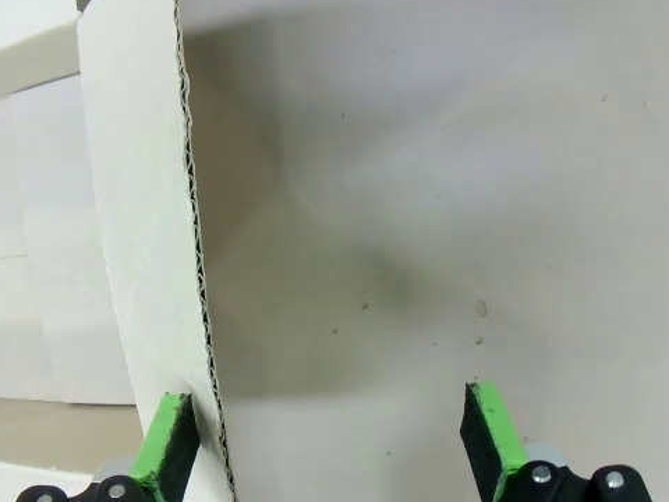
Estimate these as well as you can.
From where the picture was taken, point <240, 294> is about 33 cm away.
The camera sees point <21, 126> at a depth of 31 cm.
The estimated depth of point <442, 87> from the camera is 30 cm.
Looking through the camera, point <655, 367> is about 32 cm away.
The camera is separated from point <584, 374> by 32 cm.
